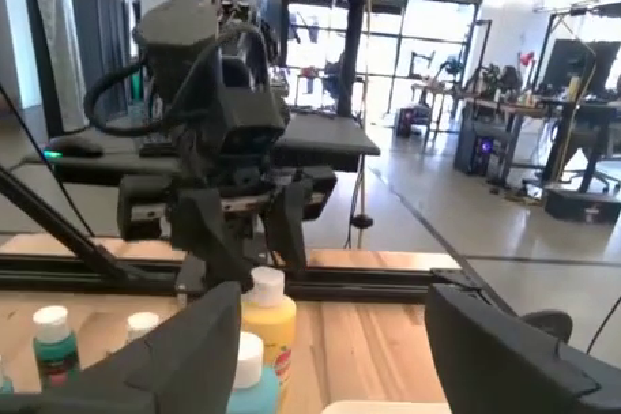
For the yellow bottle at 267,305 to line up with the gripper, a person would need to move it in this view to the right.
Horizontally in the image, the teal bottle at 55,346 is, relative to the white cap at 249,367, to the left.
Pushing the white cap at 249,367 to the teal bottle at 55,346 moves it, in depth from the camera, farther
